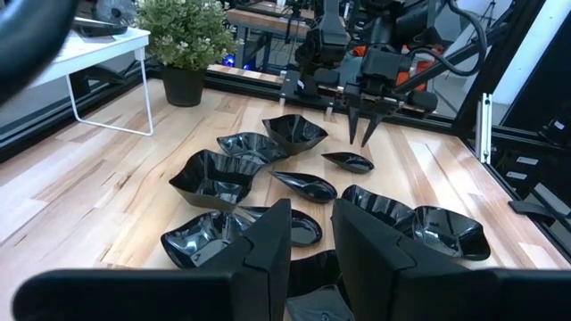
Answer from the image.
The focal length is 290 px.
Is the black plate at pixel (292, 130) positioned less than 190 mm from the arm's fingertips? (Y/N)
N.
How far ahead of the fingertips, along the gripper's axis, is the teardrop-shaped plate at pixel (351, 161)?
341 mm.
Quick one: lateral offset from the jaws to the teardrop-shaped plate at pixel (351, 161)?
Right 92 mm.
